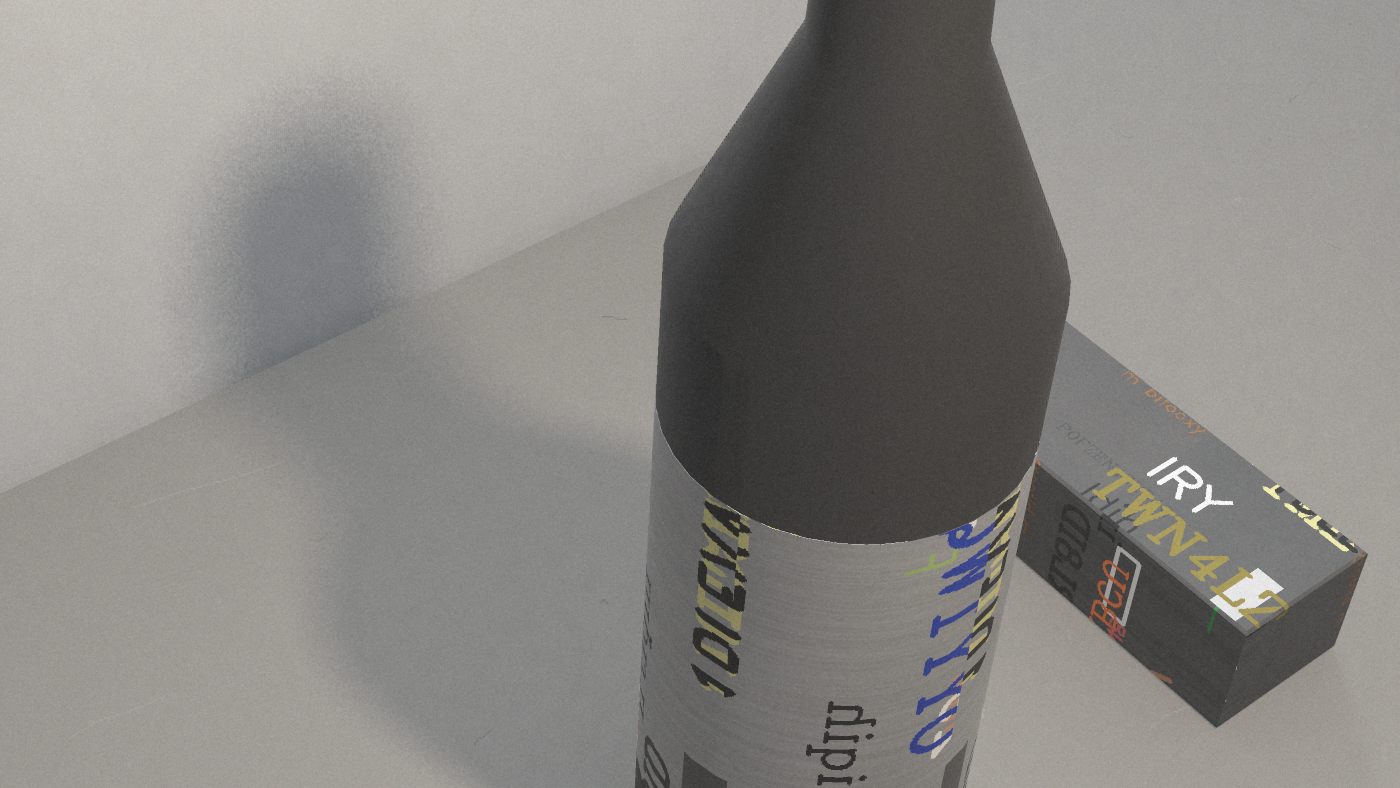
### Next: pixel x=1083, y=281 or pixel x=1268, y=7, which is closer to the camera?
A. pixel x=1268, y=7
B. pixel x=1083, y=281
B.

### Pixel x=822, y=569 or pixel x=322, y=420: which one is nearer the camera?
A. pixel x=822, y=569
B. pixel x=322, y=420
A.

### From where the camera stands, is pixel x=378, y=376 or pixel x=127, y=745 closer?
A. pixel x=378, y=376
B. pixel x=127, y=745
B.

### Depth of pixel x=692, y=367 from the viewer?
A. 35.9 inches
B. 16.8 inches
B.

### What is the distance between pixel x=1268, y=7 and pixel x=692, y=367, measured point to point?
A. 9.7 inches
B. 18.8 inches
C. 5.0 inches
B.

